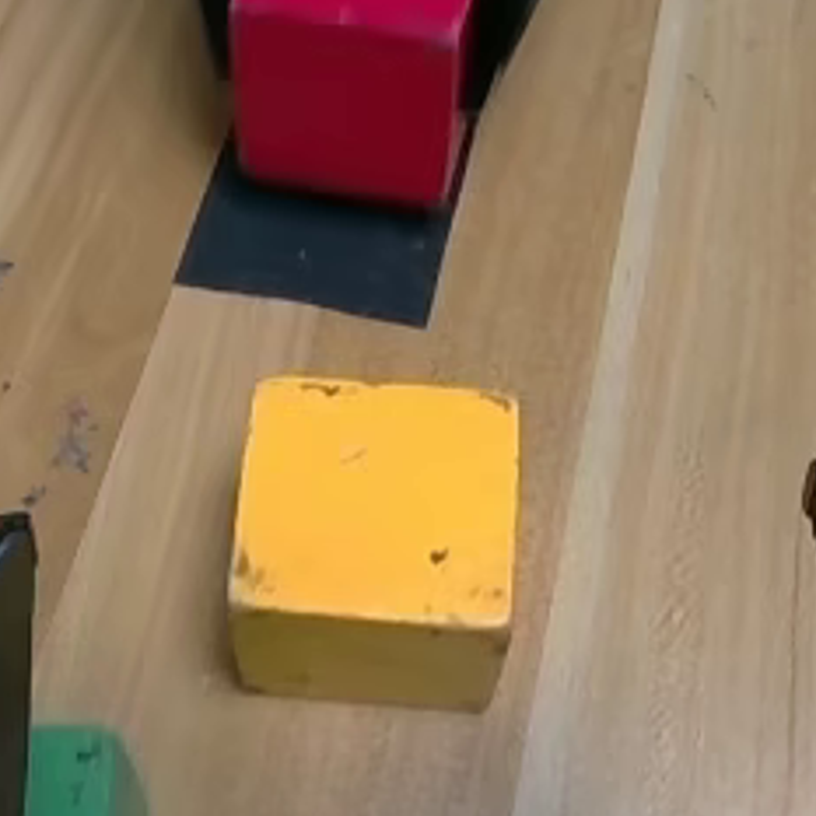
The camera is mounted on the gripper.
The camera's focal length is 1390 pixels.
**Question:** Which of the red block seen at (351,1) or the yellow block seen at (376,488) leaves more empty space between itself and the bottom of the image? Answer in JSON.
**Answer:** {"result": "the red block"}

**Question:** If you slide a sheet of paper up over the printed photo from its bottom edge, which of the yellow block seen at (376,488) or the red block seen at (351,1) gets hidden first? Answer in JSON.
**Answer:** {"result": "the yellow block"}

